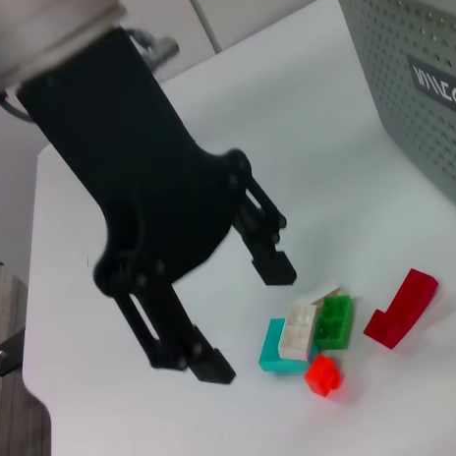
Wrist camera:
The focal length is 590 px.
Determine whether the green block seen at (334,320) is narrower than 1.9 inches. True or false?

True.

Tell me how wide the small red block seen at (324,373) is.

0.7 inches.

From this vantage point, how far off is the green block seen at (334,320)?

13.4 inches.

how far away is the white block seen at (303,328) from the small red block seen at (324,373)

1.2 inches.

